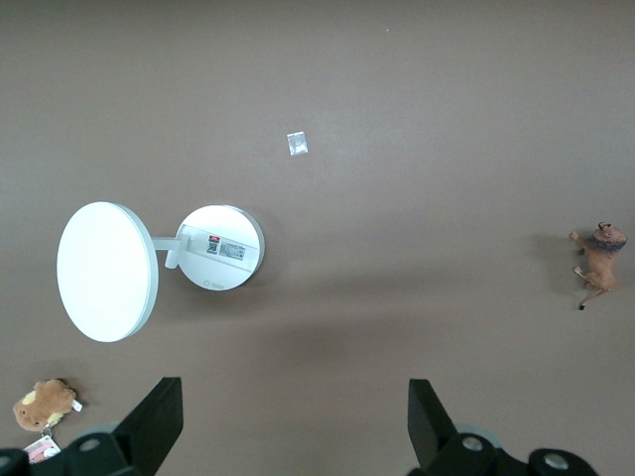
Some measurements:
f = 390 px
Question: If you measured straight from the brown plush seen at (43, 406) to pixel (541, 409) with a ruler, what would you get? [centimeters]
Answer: ~73.6 cm

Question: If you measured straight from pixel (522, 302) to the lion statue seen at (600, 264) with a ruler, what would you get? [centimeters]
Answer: ~10.9 cm

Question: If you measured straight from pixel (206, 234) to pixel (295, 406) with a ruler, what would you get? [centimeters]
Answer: ~28.8 cm

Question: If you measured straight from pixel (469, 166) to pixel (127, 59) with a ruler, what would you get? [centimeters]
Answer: ~50.2 cm

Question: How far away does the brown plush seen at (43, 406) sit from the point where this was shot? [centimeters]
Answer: ~56.4 cm

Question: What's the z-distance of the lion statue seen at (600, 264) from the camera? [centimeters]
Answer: ~49.6 cm

